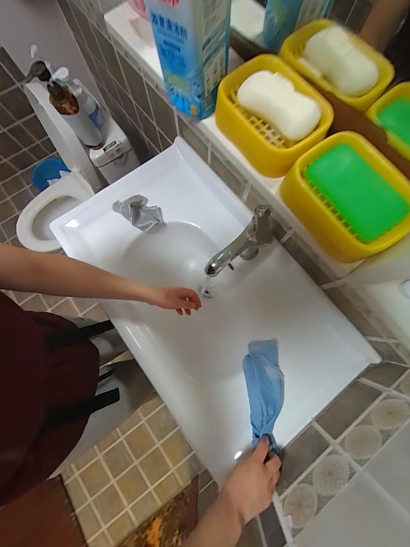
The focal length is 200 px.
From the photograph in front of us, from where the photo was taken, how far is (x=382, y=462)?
301 mm

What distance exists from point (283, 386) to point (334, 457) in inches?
5.54

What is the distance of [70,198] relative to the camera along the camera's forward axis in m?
1.034

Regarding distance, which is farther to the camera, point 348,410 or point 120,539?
point 120,539

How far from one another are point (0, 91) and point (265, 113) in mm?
1761

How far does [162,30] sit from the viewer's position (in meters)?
0.186

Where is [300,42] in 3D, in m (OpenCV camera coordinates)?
(0.115, -0.280, 0.238)

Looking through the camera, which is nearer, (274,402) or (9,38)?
(274,402)

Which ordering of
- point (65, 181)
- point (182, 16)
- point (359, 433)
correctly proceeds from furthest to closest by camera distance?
point (65, 181) > point (359, 433) > point (182, 16)

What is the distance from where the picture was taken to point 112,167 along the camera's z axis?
77.4 cm

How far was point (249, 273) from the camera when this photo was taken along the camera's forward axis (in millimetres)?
603

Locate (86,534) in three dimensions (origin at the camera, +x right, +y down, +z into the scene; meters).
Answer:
(-0.642, 1.414, 1.066)

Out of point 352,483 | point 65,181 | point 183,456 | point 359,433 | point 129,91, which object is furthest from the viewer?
point 183,456

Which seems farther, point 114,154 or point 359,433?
point 114,154

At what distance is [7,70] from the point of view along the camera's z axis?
109.1 centimetres

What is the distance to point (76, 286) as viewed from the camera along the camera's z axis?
1.244ft

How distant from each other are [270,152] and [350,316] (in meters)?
0.438

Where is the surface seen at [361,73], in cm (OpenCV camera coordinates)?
(17.3, -22.1, 21.8)

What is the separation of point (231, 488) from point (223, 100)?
0.582 meters

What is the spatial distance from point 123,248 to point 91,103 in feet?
1.648

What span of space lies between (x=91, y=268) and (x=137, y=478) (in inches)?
56.01

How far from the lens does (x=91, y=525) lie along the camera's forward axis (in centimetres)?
108.2

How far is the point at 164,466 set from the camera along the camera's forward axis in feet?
3.766
